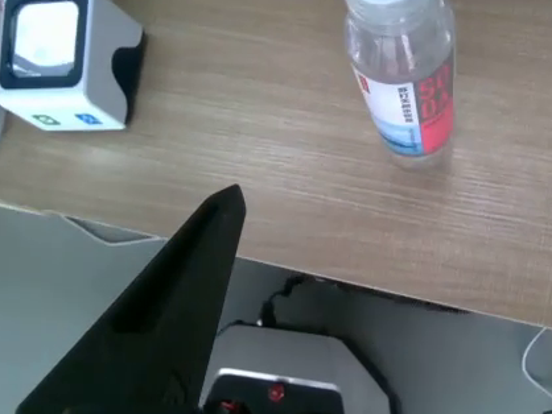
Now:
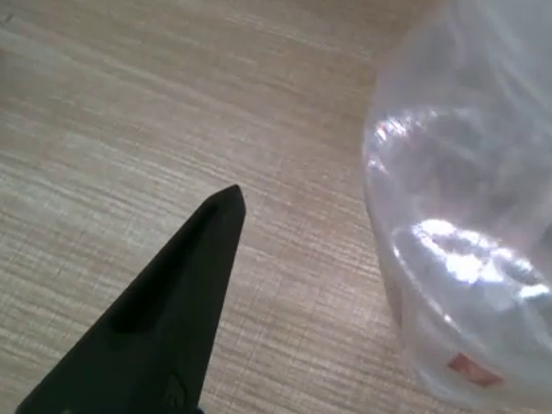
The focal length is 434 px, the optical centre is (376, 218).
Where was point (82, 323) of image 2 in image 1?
[232, 159]
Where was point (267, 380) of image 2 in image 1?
[321, 168]
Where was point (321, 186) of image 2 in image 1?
[335, 74]
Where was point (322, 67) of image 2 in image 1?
[326, 8]
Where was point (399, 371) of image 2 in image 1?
[384, 155]
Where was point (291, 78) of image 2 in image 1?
[310, 18]
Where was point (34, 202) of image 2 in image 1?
[195, 110]
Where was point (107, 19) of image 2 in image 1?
[205, 6]
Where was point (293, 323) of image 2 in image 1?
[330, 142]
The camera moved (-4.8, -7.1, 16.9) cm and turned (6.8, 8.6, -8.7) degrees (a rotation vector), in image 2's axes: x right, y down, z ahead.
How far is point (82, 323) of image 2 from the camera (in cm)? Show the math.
Same point in image 1: (232, 159)
Lens distortion: small
Corrected for the turn = (232, 159) rotated by (-6.8, -8.6, 8.7) degrees = (165, 182)
Parallax in y = 182 - 323 = -141 px
Pixels from centre = 182 - 218 = -36 px
Depth = (focal length * move down - pixels from centre * move ahead) / parallax = (434 * (-7.1) - (-36) * 16.9) / (-141) = (-3081.4 - (-608.4)) / (-141) = -2473 / (-141) = 17.5 cm
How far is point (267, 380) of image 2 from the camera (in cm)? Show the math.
Same point in image 1: (321, 168)
Lens distortion: small
Corrected for the turn = (321, 168) rotated by (-6.8, -8.6, 8.7) degrees = (258, 206)
Parallax in y = 206 - 380 = -174 px
Pixels from centre = 206 - 218 = -12 px
Depth = (focal length * move down - pixels from centre * move ahead) / parallax = (434 * (-7.1) - (-12) * 16.9) / (-174) = (-3081.4 - (-202.8)) / (-174) = -2878.6 / (-174) = 16.5 cm
